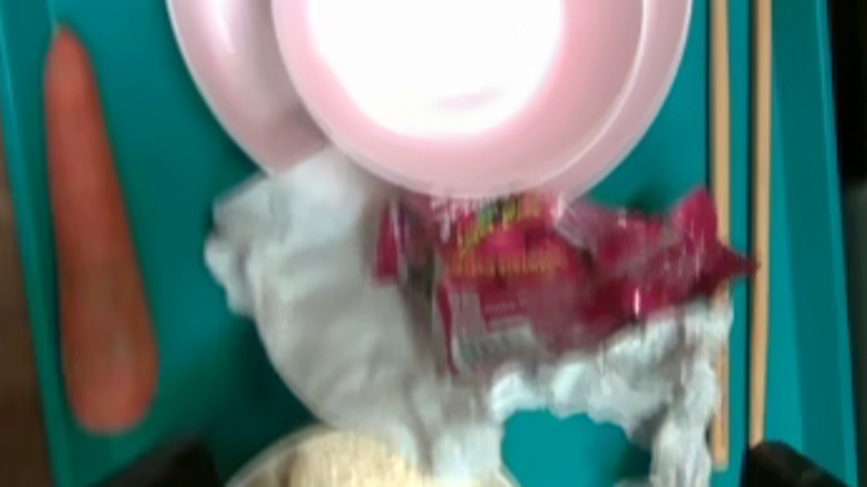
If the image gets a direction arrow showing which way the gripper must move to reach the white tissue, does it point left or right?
left
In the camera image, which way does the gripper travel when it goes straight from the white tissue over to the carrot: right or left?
left
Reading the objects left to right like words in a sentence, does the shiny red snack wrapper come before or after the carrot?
after
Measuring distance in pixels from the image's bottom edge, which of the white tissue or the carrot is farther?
the white tissue
